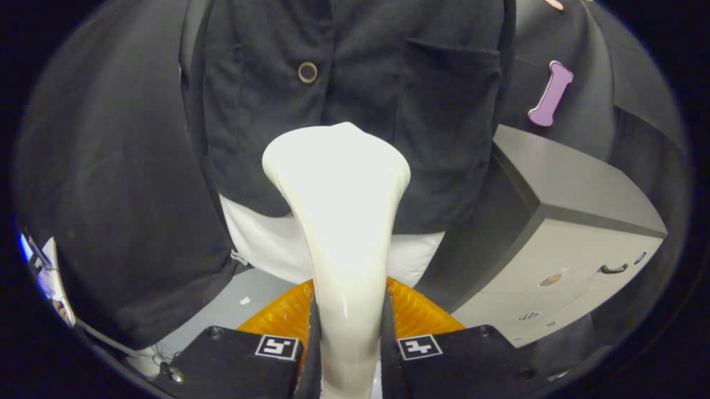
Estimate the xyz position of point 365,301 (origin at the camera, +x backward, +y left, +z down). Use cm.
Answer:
(-10.4, -0.5, 5.9)

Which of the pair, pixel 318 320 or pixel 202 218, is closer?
pixel 318 320

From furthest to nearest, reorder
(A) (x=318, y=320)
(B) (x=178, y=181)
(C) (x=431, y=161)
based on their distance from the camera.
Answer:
(B) (x=178, y=181) → (C) (x=431, y=161) → (A) (x=318, y=320)

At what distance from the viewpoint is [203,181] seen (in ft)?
2.769

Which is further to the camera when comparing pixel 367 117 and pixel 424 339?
pixel 367 117

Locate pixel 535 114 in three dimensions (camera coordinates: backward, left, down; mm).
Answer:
(-552, -638, -330)

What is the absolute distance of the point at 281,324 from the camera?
0.082 m

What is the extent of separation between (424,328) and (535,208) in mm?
133

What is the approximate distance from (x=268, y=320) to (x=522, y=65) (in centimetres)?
87.1

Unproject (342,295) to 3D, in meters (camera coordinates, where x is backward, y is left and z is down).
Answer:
(-0.105, 0.006, 0.055)

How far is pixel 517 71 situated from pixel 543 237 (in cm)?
69.5

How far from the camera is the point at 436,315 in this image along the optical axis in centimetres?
9.0

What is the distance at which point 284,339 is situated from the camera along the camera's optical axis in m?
0.066

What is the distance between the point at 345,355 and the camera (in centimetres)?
9.0

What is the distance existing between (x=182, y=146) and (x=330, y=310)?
94.9 centimetres

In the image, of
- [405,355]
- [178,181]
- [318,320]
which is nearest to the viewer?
[405,355]

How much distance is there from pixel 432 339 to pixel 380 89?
0.202m

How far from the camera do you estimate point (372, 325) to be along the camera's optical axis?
3.82 inches

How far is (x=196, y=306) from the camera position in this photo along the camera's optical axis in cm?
94.7

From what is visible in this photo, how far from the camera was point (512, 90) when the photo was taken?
52.1 cm

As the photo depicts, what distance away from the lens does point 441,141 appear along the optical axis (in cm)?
18.5

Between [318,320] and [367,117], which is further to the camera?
[367,117]
